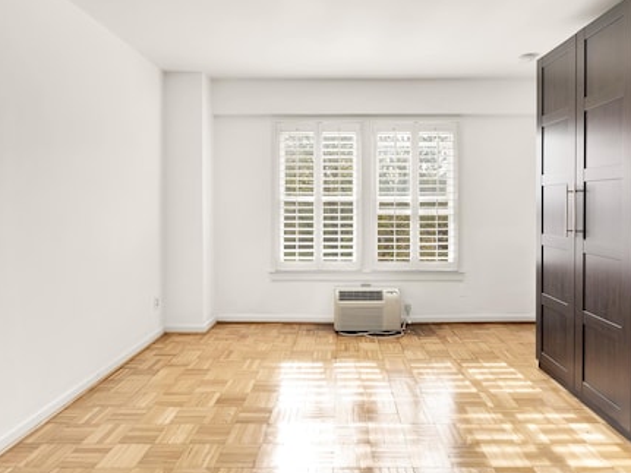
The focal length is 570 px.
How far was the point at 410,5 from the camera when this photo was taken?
359cm

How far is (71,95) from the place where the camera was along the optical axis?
3.70m

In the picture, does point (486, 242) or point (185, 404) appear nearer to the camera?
point (185, 404)

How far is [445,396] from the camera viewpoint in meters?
3.73

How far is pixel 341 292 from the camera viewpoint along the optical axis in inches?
226

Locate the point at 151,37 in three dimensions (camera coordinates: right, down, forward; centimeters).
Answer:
(-125, -153, 439)

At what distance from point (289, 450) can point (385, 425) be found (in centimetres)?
60

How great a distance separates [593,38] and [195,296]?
4.08 meters

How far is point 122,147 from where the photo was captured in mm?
4570

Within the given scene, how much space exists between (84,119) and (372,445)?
9.12 feet

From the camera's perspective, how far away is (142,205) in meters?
5.06

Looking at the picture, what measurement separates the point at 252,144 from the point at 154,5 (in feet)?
7.97

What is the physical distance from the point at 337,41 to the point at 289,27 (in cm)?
52

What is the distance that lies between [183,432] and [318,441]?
2.48 feet

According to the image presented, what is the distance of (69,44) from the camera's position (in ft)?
12.0

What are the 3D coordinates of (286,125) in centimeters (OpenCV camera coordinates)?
(-30, -117, 596)

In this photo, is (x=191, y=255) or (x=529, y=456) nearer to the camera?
(x=529, y=456)

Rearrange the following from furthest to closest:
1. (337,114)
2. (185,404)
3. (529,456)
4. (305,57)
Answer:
(337,114), (305,57), (185,404), (529,456)

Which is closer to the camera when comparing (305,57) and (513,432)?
(513,432)

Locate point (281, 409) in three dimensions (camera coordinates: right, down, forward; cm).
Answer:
(-20, 105, 355)

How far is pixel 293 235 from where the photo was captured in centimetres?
600

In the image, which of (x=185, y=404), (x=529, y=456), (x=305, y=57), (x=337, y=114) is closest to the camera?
(x=529, y=456)

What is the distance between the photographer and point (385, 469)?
8.87ft
